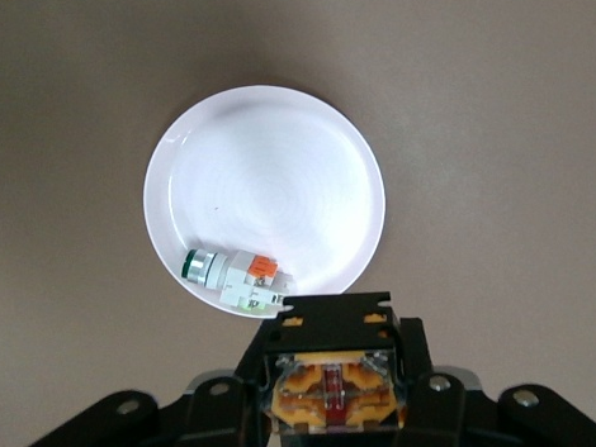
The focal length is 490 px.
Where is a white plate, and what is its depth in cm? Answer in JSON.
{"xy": [261, 170], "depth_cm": 38.7}
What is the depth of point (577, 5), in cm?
38.3
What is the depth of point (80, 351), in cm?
40.7
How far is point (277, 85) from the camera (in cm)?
38.0
